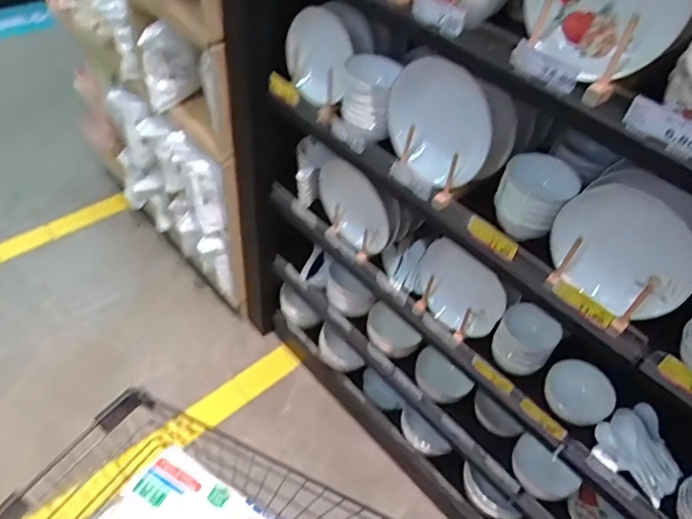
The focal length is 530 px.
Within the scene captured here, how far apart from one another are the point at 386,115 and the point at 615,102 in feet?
1.316

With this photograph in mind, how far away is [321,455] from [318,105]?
1.249 meters

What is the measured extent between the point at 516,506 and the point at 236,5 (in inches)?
49.55

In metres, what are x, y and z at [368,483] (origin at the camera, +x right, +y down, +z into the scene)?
(0.074, 0.732, 1.730)

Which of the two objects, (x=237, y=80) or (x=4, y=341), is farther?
(x=4, y=341)

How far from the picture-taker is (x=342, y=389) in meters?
1.693

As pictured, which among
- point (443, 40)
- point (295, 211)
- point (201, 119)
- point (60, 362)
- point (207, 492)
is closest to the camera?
point (443, 40)

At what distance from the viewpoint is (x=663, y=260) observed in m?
0.782

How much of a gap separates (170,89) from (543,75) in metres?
1.068

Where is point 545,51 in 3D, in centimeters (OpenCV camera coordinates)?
(26.4, -27.6, 70.2)

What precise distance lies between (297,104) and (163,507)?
84.3 cm

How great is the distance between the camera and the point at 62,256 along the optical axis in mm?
2127

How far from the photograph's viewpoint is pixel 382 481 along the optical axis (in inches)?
66.57

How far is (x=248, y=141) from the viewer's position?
1.300 meters

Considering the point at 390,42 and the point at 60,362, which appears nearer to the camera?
the point at 390,42

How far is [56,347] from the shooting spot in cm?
176.5

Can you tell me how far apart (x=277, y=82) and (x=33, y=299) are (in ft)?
4.587

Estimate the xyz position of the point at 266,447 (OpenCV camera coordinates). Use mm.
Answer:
(-285, 673, 1898)

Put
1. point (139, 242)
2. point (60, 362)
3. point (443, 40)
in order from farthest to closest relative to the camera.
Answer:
point (139, 242), point (60, 362), point (443, 40)

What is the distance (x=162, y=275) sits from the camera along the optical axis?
6.532 feet

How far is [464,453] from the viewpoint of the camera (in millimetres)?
1284

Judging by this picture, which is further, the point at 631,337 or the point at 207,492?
the point at 207,492

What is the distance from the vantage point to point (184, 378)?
1780mm
